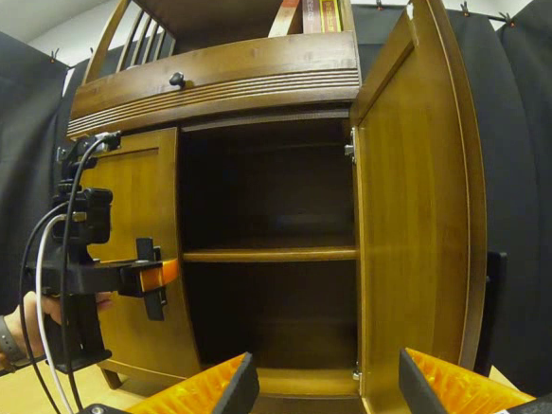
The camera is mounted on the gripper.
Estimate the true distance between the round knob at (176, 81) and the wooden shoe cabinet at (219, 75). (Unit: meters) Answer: Approximately 0.071 m.
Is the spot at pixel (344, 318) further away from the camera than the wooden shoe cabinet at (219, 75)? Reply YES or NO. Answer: YES.
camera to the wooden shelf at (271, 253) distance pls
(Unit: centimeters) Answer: Approximately 42.1 cm.
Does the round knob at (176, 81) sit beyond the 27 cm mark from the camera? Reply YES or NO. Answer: YES.
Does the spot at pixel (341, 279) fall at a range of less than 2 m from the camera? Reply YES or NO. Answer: YES.
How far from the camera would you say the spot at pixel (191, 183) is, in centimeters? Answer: Approximately 51.5 cm.
